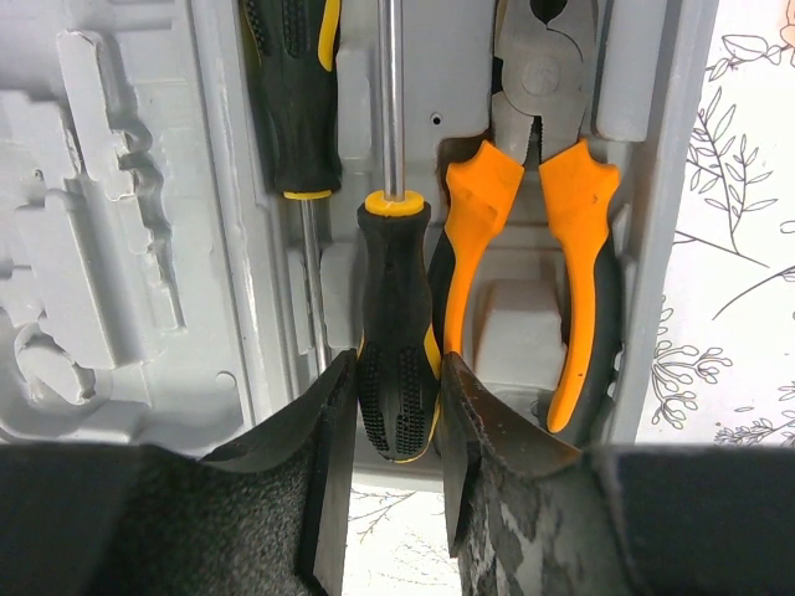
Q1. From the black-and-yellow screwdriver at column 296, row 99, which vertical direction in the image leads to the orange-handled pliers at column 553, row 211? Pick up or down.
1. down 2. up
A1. 1

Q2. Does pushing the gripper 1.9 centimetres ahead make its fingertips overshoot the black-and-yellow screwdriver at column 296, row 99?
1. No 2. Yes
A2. 1

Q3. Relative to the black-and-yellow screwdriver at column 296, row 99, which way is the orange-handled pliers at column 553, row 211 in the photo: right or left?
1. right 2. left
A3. 1

